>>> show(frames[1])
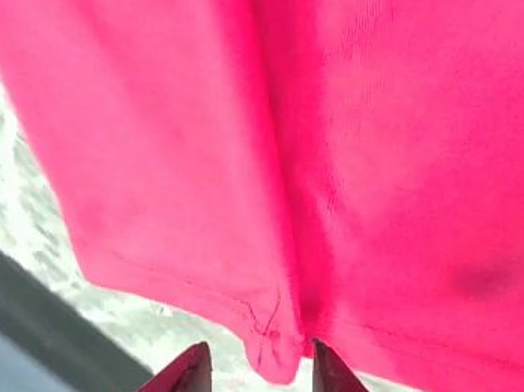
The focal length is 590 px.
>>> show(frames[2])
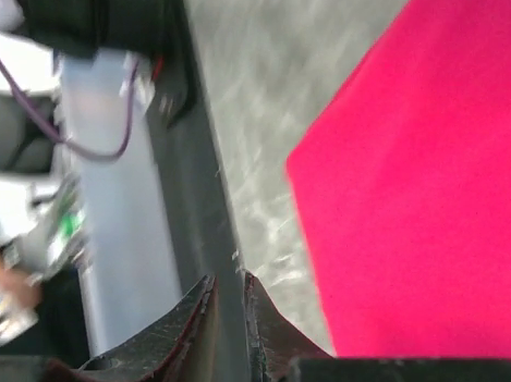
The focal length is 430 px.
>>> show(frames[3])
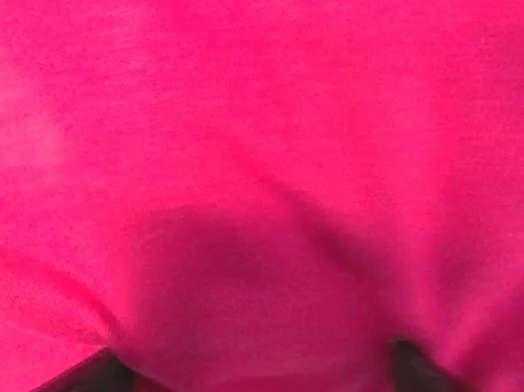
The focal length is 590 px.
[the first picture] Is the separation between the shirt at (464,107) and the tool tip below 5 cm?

No

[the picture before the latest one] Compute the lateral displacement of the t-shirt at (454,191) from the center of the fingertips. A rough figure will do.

9 cm to the right

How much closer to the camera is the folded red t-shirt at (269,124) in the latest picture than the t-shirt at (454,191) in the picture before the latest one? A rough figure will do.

6 cm

